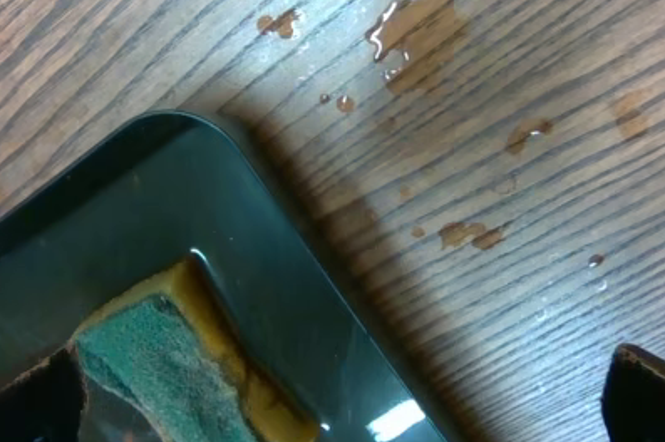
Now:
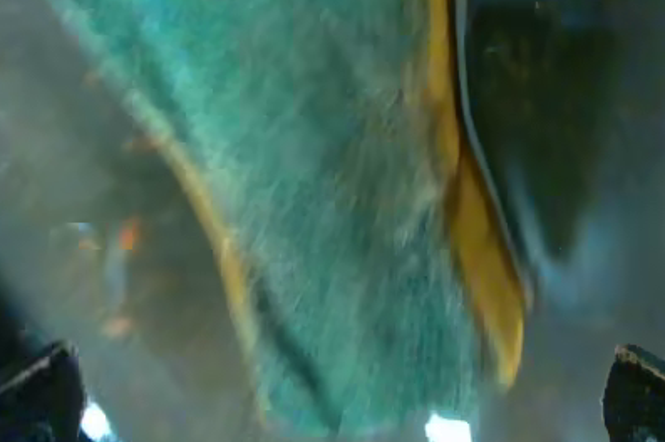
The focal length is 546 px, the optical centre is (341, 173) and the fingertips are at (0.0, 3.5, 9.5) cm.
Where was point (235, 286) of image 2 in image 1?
out of view
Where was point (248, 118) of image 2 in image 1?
[144, 385]
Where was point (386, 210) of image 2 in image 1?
[207, 405]
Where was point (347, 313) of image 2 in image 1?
out of view
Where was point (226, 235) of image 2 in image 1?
[158, 430]
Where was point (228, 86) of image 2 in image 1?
[134, 376]
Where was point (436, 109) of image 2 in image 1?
[221, 358]
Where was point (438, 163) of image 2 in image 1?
[229, 378]
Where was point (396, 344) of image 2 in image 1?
out of view
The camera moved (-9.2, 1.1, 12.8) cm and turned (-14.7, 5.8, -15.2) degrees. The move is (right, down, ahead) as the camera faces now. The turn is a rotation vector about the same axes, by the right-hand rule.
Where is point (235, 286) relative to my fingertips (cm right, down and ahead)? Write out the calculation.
In image 1: out of view, so can't triangulate
Depth by eye: about 9.8 cm
Right of the camera = (x - centre x) * depth / focal length = (235 - 341) * 9.8 / 546 = -1.9 cm
Down from the camera = (y - centre y) * depth / focal length = (286 - 173) * 9.8 / 546 = 2.0 cm
From the fingertips = (right, down, depth) - fingertips = (-1.9, 2.0, 9.8) - (0.0, 3.5, 9.5) = (-1.9, -1.5, 0.3) cm
Between the fingers? maybe
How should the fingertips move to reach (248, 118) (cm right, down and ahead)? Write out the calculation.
In image 1: (144, 385)
Lens distortion: small
Without the rotation = (144, 385) rotated by (14.7, -5.8, 15.2) degrees = (61, 178)
Disparity in x = 61 - 248 = -187 px
Pixels from centre = 61 - 341 = -280 px
Depth = (focal length * move right - pixels from centre * move ahead) / disparity = (546 * (-9.2) - (-280) * 12.8) / (-187) = (-5023.2 - (-3584)) / (-187) = -1439.2 / (-187) = 7.7 cm
Right of the camera = (x - centre x) * depth / focal length = (248 - 341) * 7.7 / 546 = -1.3 cm
Down from the camera = (y - centre y) * depth / focal length = (118 - 173) * 7.7 / 546 = -0.8 cm
From the fingertips = (right, down, depth) - fingertips = (-1.3, -0.8, 7.7) - (0.0, 3.5, 9.5) = (-1.3, -4.3, -1.8) cm
Between the fingers? no
